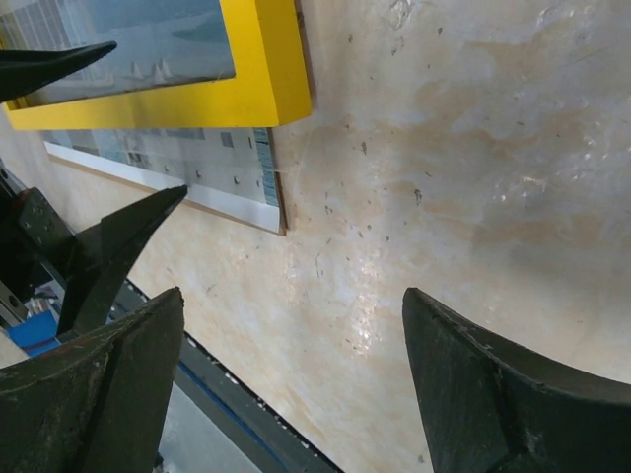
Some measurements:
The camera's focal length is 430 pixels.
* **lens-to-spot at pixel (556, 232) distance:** 13.8 centimetres
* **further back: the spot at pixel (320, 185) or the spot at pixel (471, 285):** the spot at pixel (320, 185)
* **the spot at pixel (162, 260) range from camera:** 39.2 centimetres
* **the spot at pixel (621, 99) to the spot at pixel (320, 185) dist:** 12.0 centimetres
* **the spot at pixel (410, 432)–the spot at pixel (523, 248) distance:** 14.1 centimetres
